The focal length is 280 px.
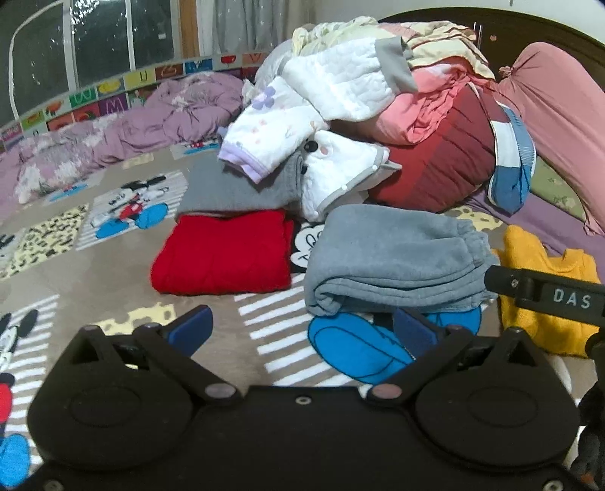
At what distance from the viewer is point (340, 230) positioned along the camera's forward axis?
1.218 ft

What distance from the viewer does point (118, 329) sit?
11.99 inches

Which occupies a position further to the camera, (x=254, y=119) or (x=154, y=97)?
(x=154, y=97)

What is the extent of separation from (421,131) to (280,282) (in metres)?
0.374

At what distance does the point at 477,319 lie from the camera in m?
0.291

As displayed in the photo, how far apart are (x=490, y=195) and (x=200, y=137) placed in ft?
3.556

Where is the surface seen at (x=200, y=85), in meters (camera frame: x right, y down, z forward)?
(-0.506, -0.771, 1.159)

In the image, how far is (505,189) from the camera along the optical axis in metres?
0.442

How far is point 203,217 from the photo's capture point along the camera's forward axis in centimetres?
44.5

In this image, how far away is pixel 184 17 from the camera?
1.125m

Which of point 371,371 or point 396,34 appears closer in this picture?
point 371,371

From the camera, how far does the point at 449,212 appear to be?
0.502 m

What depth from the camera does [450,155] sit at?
451mm

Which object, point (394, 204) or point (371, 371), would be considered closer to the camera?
point (371, 371)

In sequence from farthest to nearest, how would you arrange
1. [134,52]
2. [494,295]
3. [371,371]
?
1. [134,52]
2. [494,295]
3. [371,371]

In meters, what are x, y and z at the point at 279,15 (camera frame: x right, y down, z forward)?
(-0.147, -1.362, 1.269)

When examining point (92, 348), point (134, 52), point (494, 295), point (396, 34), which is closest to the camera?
point (92, 348)

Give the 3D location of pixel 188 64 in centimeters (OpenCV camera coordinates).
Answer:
(-64.0, -99.4, 124.4)

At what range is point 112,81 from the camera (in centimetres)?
106.9

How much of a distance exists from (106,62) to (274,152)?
4.840 ft

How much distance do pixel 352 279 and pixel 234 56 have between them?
5.241ft

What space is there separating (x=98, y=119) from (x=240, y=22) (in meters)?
0.962

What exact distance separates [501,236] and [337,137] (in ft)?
1.159
